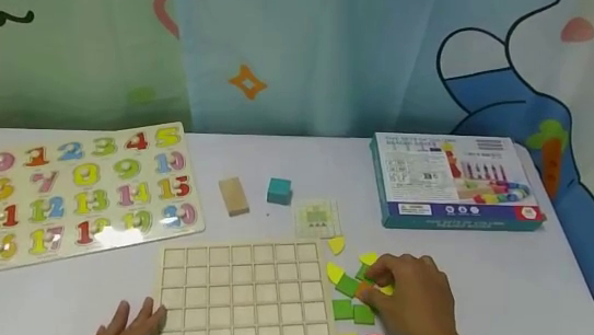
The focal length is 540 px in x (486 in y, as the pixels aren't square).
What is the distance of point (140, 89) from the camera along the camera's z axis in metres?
0.86

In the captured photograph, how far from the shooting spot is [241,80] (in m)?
0.80

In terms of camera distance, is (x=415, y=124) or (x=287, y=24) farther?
(x=415, y=124)

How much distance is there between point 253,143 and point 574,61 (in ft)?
1.58

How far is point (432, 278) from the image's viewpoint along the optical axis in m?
0.66

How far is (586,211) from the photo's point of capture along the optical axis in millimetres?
759

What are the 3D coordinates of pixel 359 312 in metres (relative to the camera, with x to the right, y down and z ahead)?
(0.076, 0.198, 0.697)

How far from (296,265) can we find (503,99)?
43.4 cm

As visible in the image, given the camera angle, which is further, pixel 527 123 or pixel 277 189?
pixel 527 123

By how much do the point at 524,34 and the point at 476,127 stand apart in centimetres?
21.7

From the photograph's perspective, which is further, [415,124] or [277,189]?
[415,124]

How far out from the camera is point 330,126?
91.4cm

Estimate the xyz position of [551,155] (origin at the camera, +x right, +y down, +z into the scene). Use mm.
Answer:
(404, -22, 876)

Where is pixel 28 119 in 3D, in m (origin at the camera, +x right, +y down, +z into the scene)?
(-0.455, -0.091, 0.897)

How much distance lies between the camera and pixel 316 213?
783mm

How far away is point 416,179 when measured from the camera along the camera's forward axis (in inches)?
31.31

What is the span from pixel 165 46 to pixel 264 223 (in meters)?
0.32

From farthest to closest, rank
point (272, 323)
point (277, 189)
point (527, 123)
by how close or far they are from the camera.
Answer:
point (527, 123) → point (277, 189) → point (272, 323)

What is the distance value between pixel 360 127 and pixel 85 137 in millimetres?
448

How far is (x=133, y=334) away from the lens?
0.63 meters

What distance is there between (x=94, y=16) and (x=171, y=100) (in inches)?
8.59

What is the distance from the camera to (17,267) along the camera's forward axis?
690 millimetres

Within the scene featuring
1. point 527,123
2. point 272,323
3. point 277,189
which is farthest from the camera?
point 527,123
